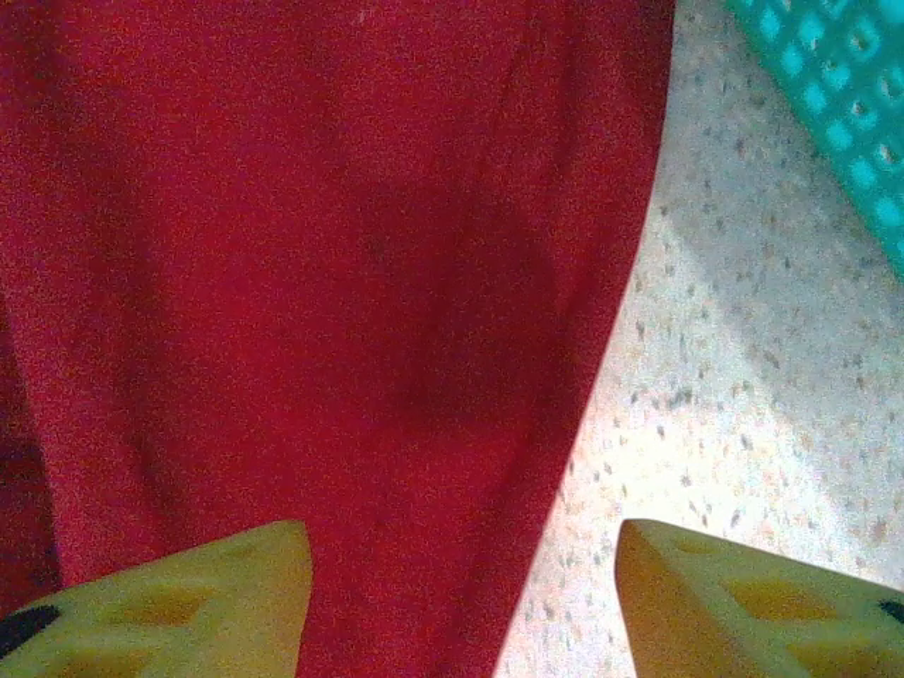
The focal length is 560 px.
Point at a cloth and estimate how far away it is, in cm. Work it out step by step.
Location: (318, 240)
Endpoints: (9, 338), (606, 338)
Size in pixels = 606 - 9 = 597 px
Actual size ≈ 15.9 cm
Depth = focal length × actual size / size in pixels = 560 × 15.9 / 597 = 14.9 cm
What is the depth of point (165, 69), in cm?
15.8
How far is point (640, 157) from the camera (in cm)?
15.0
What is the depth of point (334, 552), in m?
0.145
